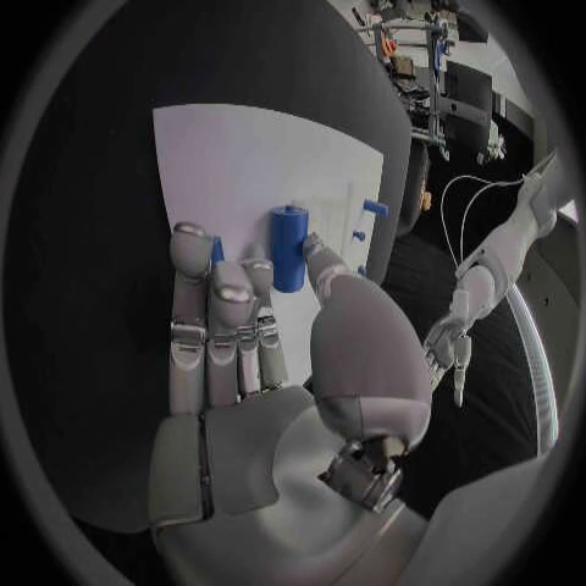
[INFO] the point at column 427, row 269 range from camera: 63.0 inches.
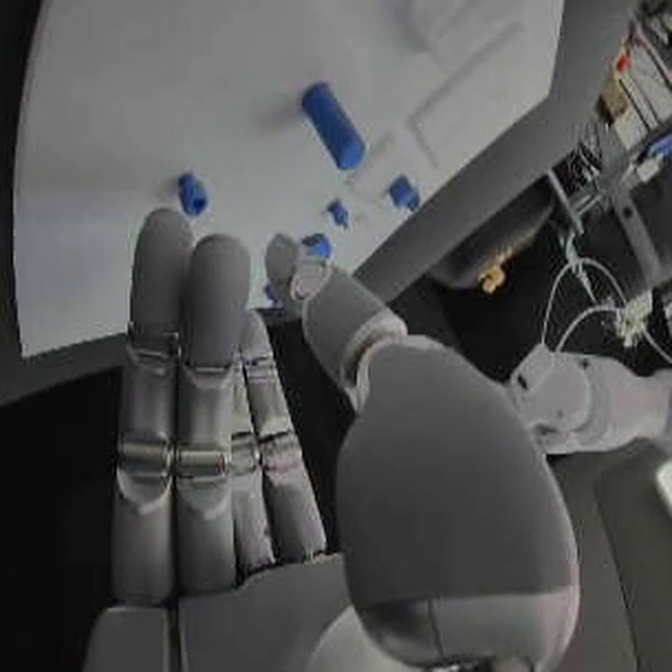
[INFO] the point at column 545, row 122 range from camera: 13.2 inches.
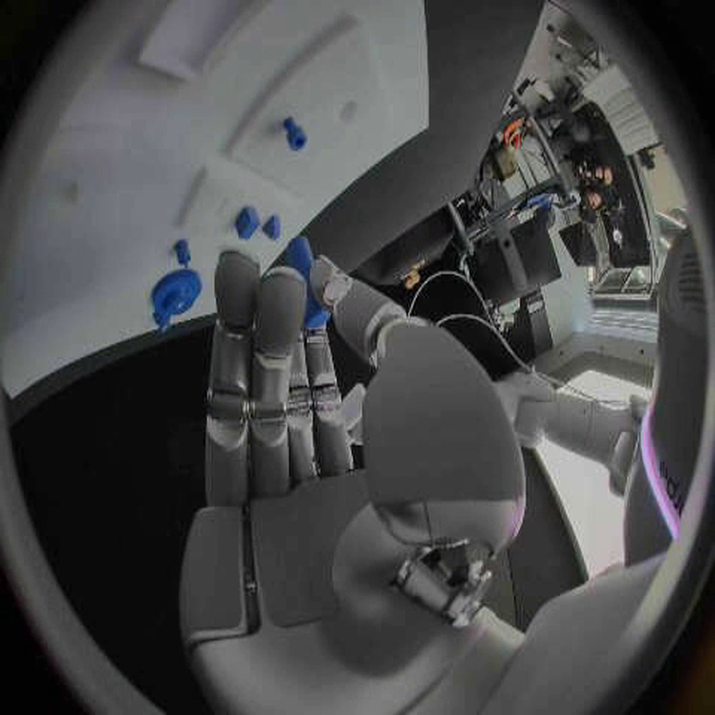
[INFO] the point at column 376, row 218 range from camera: 14.5 inches.
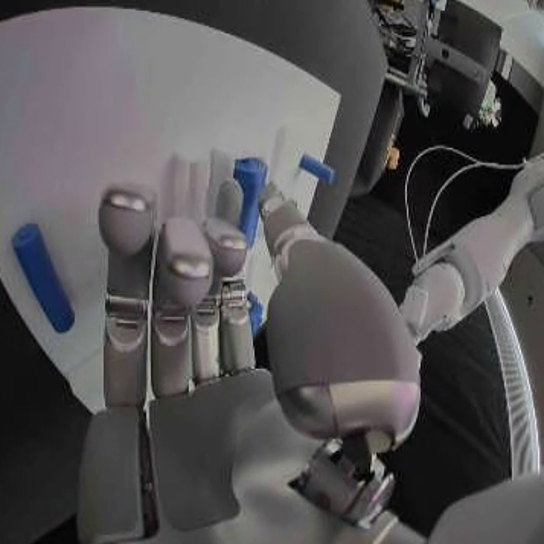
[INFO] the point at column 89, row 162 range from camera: 2.7 inches.
